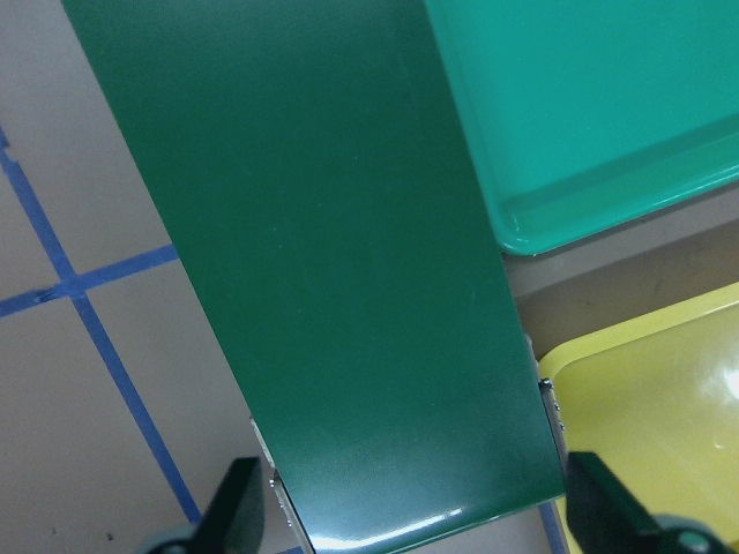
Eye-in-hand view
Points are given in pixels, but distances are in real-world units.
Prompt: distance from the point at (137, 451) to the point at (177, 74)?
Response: Around 25.3 cm

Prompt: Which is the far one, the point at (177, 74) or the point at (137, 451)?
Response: The point at (137, 451)

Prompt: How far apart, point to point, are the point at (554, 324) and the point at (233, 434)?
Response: Around 22.8 cm

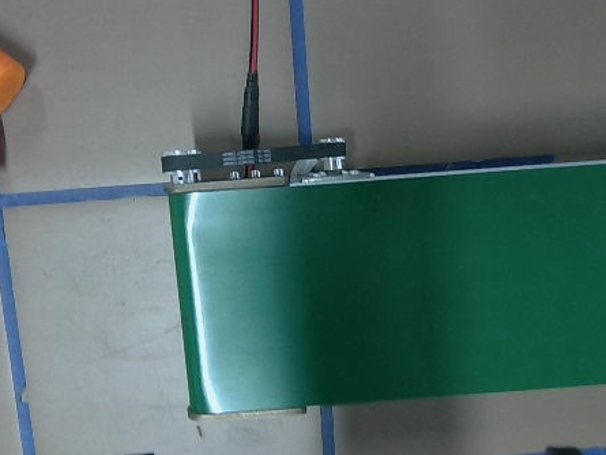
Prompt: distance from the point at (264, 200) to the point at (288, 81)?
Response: Around 11.1 cm

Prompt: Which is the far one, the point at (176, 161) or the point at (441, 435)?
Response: The point at (441, 435)

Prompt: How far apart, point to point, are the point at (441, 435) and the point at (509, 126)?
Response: Around 25.1 cm

